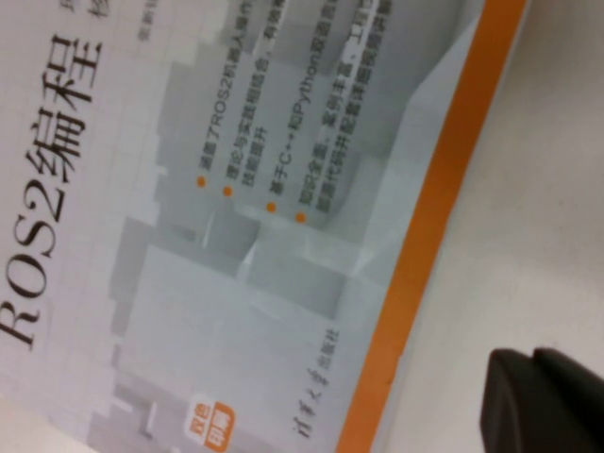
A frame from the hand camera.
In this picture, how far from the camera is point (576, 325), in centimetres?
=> approximately 15.3 centimetres
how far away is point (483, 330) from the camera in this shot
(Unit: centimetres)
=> approximately 16.1 centimetres
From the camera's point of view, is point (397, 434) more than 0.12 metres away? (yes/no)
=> yes
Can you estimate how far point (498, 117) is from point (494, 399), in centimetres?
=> approximately 8.2 centimetres
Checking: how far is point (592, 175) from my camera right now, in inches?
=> approximately 5.9 inches
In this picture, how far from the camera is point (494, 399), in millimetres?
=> approximately 110 millimetres
